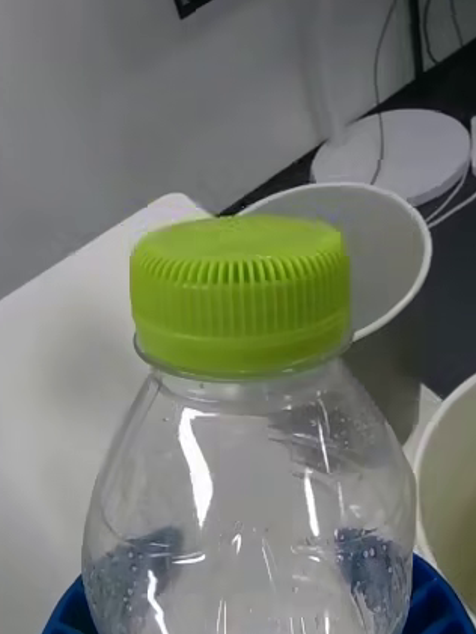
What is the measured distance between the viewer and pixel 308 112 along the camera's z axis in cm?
235.5

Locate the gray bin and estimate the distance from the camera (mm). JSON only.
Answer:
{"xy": [390, 246], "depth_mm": 559}

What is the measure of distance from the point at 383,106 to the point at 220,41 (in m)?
0.865

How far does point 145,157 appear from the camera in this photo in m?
2.044

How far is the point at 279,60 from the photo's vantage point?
215.2 cm

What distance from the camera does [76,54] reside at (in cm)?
174.8

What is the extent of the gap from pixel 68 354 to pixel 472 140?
1767 millimetres

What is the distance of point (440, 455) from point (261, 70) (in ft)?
6.546

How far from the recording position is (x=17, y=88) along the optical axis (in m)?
1.700

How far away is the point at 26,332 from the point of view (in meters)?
0.958

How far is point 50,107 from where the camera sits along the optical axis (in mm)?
1782

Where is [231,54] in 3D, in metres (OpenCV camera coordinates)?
(-0.021, -0.873, 2.035)

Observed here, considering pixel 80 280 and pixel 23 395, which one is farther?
pixel 80 280

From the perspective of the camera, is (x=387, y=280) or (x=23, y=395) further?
(x=23, y=395)

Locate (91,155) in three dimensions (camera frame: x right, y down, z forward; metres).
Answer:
(-0.463, -0.507, 1.928)

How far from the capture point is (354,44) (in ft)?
7.577

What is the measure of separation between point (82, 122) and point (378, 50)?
124.9 centimetres

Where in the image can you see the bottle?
(246,547)
